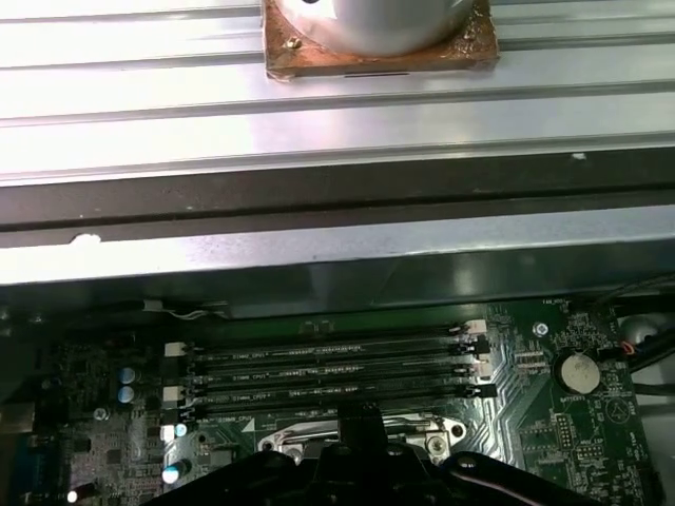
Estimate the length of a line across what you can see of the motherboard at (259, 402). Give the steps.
Actual size ≈ 29.2 cm
Edges: (53, 403), (635, 402)
Size in the image = sqrt((635 - 53)^2 + (403 - 402)^2) = 582 px
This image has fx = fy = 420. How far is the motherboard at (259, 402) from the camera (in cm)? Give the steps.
Depth = focal length * actual size / size in the image = 420 * 29.2 / 582 = 21.1 cm
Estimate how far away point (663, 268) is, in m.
0.178
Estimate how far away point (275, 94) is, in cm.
27.6
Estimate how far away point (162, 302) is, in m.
0.176
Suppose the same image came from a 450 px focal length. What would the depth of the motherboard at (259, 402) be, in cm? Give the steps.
Depth = focal length * actual size / size in the image = 450 * 29.2 / 582 = 22.6 cm
